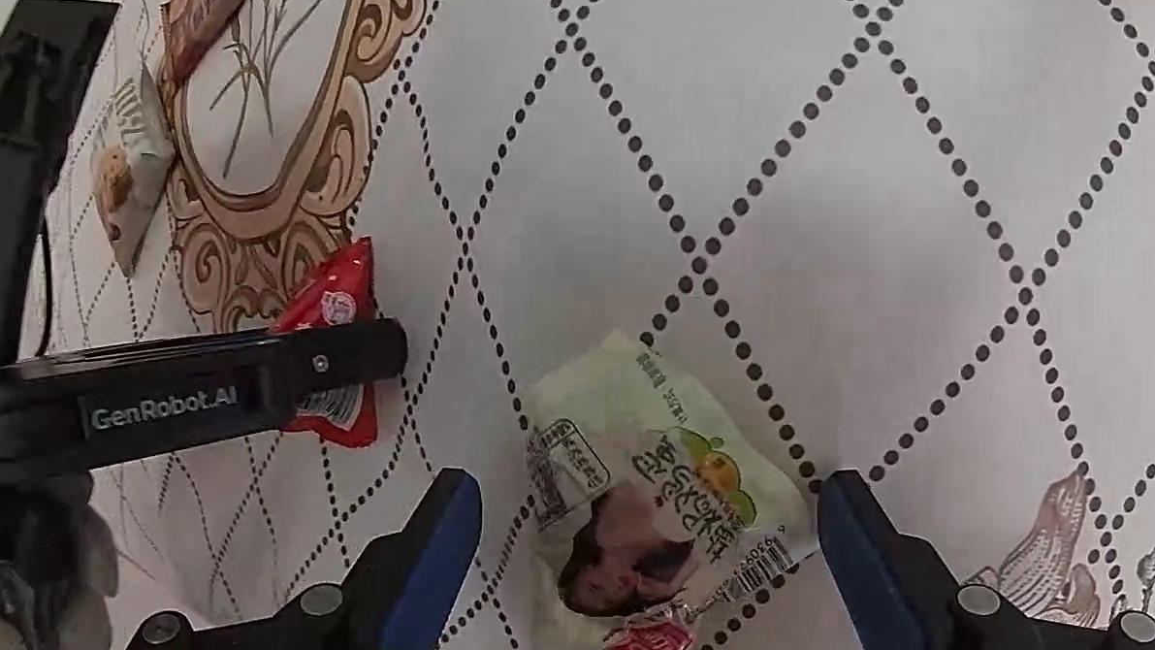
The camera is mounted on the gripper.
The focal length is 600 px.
estimated depth of the white snack pack @ <664, 515> - 5.0 in.
gripper opening for the white snack pack @ <664, 515> - 2.6 in.
